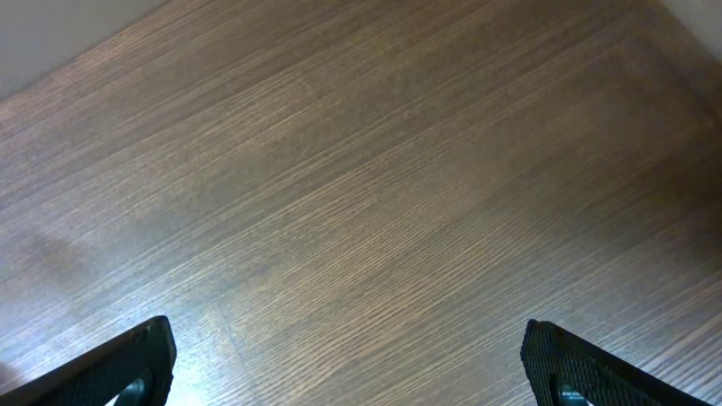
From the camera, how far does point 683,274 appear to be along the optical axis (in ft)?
0.953

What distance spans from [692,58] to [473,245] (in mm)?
260

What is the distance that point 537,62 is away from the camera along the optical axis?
0.330 metres

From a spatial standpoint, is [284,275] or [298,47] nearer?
[284,275]

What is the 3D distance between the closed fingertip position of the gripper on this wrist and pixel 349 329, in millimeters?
214

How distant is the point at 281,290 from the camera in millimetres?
306

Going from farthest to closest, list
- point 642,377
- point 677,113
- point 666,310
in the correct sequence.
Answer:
point 677,113, point 666,310, point 642,377

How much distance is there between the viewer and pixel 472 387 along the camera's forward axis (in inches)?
11.20

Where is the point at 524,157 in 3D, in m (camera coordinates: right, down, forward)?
(0.143, -0.038, 0.315)

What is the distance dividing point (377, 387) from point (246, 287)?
0.440 feet

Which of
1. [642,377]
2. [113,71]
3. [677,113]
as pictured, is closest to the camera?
[642,377]

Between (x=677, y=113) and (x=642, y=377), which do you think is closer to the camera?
(x=642, y=377)

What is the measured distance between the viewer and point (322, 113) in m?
0.332

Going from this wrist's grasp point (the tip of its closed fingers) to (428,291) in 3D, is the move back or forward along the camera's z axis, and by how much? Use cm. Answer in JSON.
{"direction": "forward", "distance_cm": 20.5}

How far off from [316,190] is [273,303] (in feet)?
0.336

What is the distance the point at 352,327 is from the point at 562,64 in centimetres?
29.6

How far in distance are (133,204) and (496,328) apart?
33.0cm

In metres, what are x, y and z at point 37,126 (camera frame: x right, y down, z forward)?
(-0.307, -0.072, 0.348)

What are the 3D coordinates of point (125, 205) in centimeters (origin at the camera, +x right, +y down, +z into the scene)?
(-20.9, 0.4, 32.8)

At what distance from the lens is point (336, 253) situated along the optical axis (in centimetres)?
30.9

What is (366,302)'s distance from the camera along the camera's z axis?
0.986ft

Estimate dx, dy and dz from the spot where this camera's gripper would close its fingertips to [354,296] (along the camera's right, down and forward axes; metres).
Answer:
(-0.002, 0.043, 0.207)

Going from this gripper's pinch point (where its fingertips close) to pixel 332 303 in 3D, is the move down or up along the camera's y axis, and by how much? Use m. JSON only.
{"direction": "down", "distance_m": 0.050}

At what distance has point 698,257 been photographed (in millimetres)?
292

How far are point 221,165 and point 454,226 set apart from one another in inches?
8.32

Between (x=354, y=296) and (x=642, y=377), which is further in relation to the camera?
(x=354, y=296)

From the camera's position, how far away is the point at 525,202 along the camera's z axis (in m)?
0.308
